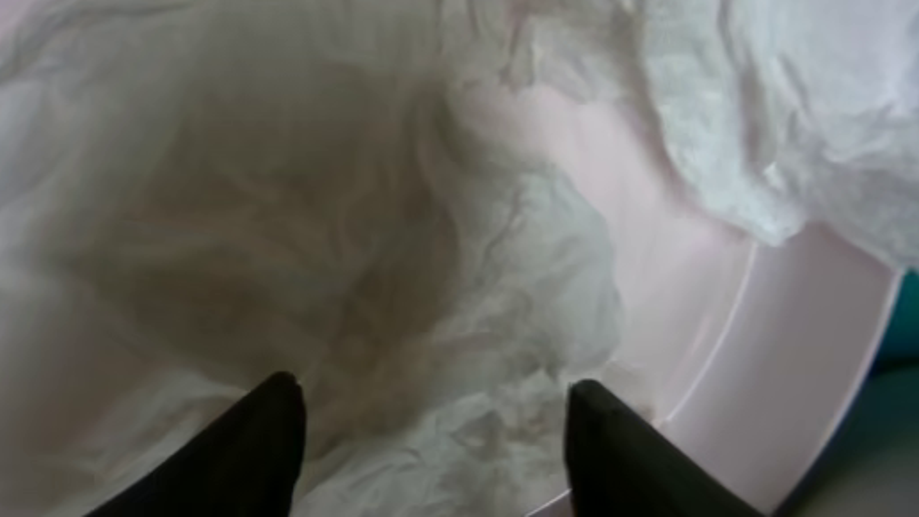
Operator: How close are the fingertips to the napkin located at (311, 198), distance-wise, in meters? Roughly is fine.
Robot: 0.04 m.
